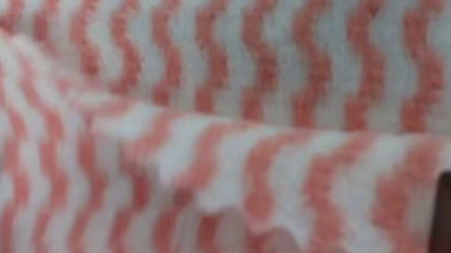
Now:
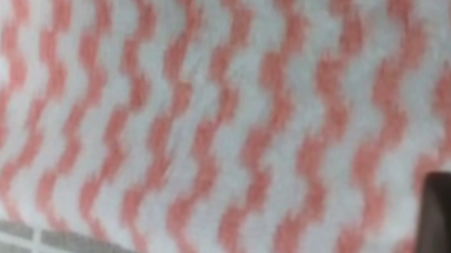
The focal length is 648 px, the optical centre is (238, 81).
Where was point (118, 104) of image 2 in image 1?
[120, 206]
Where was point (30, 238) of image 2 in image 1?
out of view
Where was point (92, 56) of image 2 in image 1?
[91, 160]
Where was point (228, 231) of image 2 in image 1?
out of view
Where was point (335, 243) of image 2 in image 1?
out of view
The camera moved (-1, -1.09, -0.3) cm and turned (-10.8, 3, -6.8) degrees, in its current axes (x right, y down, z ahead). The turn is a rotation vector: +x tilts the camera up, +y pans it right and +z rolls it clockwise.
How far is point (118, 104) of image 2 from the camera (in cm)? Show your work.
Same point in image 1: (120, 206)
Lens distortion: small
Without the rotation = (120, 206) rotated by (10.8, -3, 6.8) degrees = (80, 67)
Disparity in x = 80 - 118 = -38 px
Pixels from centre = 80 - 238 = -158 px
Depth = (focal length * move right - pixels from centre * move ahead) / disparity = (648 * (-1) - (-158) * (-0.3)) / (-38) = (-648 - 47.4) / (-38) = -695.4 / (-38) = 18.3 cm
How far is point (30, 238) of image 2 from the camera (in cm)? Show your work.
Same point in image 1: out of view, so can't triangulate
Depth ~ 20.6 cm
